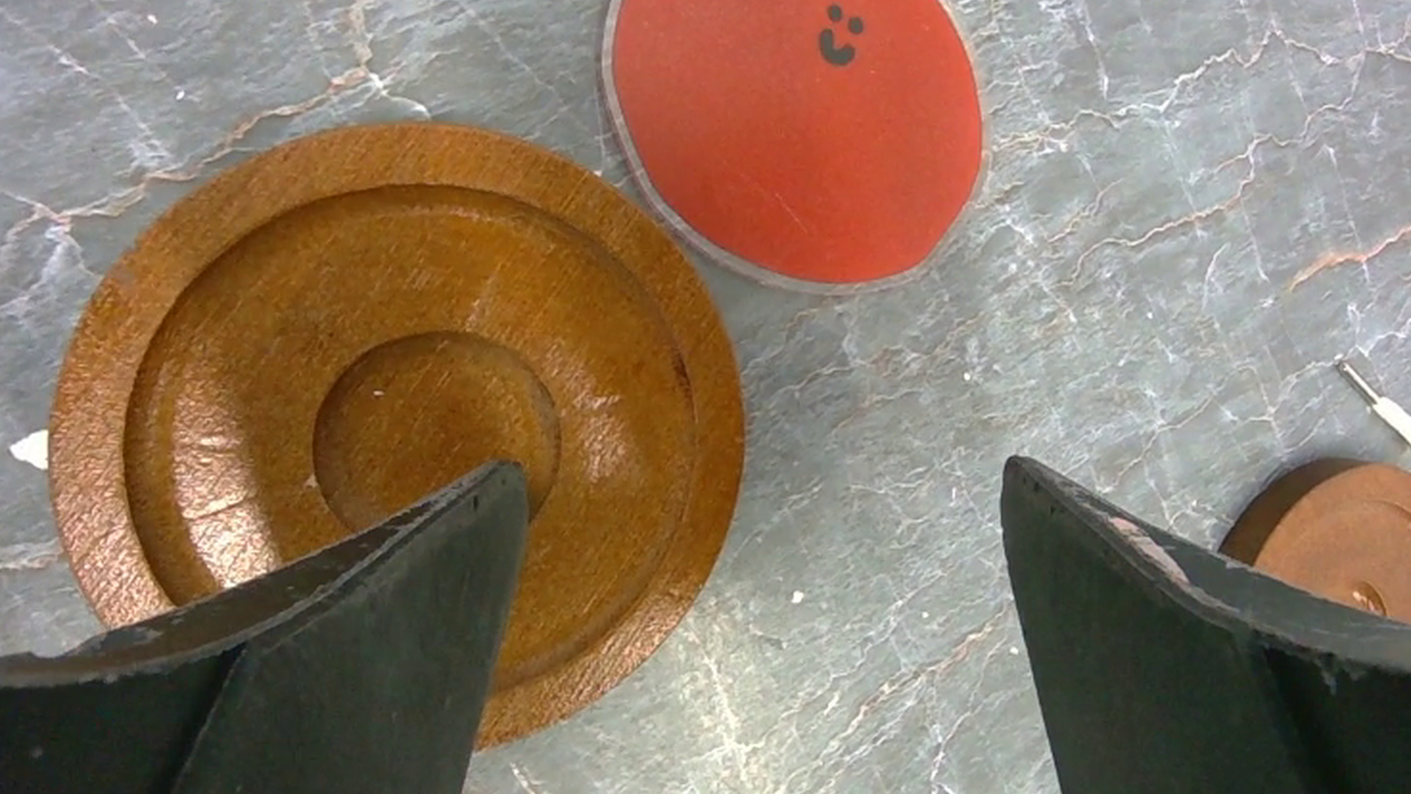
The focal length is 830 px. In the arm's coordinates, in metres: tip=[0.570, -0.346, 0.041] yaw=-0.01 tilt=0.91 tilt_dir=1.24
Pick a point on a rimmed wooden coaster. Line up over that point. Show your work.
Rimmed wooden coaster: at (288, 390)
Where the gripper would land: (725, 463)
Error right in the picture ≈ -0.076 m
Error up in the picture ≈ 0.016 m
Picture right, in the arm's axes = (cos(yaw), sin(yaw)) = (cos(-0.01), sin(-0.01)) = (1.000, -0.010)
Picture up, in the arm's axes = (-sin(yaw), cos(yaw)) = (0.010, 1.000)
Move = error right × picture right + error up × picture up = -0.076 × (1.000, -0.010) + 0.016 × (0.010, 1.000) = (-0.076, 0.017) m
New position = tip + move = (0.570, -0.346) + (-0.076, 0.017) = (0.494, -0.329) m
Distance to move = √((-0.076)² + 0.017²) = 0.078 m
Lined up before moving (within 0.02 m)? 0.078 ≥ 0.02, so no
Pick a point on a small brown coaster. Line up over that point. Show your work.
Small brown coaster: at (1362, 543)
Where the gripper would land: (725, 463)
Error right in the picture ≈ 0.196 m
Error up in the picture ≈ -0.035 m
Picture right, in the arm's axes = (cos(yaw), sin(yaw)) = (cos(-0.01), sin(-0.01)) = (1.000, -0.010)
Picture up, in the arm's axes = (-sin(yaw), cos(yaw)) = (0.010, 1.000)
Move = error right × picture right + error up × picture up = 0.196 × (1.000, -0.010) + (-0.035) × (0.010, 1.000) = (0.196, -0.037) m
New position = tip + move = (0.570, -0.346) + (0.196, -0.037) = (0.766, -0.383) m
Distance to move = √(0.196² + (-0.037)²) = 0.199 m
Lined up before moving (within 0.02 m)? 0.199 ≥ 0.02, so no
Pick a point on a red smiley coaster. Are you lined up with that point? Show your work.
Red smiley coaster: at (796, 93)
Where the gripper would land: (725, 463)
Error right in the picture ≈ 0.017 m
Error up in the picture ≈ 0.076 m
Picture right, in the arm's axes = (cos(yaw), sin(yaw)) = (cos(-0.01), sin(-0.01)) = (1.000, -0.010)
Picture up, in the arm's axes = (-sin(yaw), cos(yaw)) = (0.010, 1.000)
Move = error right × picture right + error up × picture up = 0.017 × (1.000, -0.010) + 0.076 × (0.010, 1.000) = (0.018, 0.076) m
New position = tip + move = (0.570, -0.346) + (0.018, 0.076) = (0.588, -0.270) m
Distance to move = √(0.018² + 0.076²) = 0.078 m
Lined up (within 0.02 m)? 0.078 ≥ 0.02, so no
